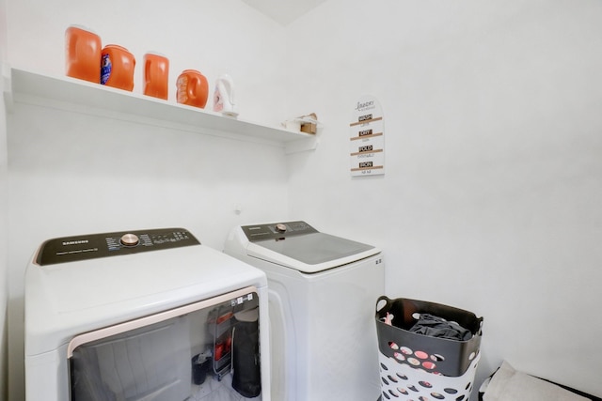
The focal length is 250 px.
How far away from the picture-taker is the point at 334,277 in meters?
1.23

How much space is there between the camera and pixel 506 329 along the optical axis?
1228 millimetres

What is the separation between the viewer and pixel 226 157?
1829 mm

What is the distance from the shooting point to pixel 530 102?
116cm

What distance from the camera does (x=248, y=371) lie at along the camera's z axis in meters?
0.91

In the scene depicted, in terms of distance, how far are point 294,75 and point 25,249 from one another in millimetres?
2071

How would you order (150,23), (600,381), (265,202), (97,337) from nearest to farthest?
(97,337) → (600,381) → (150,23) → (265,202)

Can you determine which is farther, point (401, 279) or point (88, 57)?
point (401, 279)

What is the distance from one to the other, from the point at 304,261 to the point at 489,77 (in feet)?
4.28

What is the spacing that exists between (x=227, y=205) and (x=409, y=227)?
4.09ft

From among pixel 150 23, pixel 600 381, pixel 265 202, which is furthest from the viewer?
pixel 265 202

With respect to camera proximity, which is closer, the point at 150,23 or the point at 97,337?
the point at 97,337

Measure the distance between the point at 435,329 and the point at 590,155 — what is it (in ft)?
3.23

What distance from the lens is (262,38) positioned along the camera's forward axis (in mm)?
2102

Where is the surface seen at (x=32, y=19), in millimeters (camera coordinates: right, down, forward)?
(-1234, -834, 1154)

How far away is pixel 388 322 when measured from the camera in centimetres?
130

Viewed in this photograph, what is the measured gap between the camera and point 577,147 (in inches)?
42.0

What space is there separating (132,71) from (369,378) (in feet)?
6.73

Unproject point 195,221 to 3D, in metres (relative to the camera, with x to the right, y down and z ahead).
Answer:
(-0.70, 0.14, 1.67)

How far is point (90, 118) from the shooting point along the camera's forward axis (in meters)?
1.29

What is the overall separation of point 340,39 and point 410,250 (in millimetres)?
1576

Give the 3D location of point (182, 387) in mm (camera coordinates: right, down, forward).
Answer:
(-360, 572, 767)

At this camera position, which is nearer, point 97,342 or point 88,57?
point 97,342
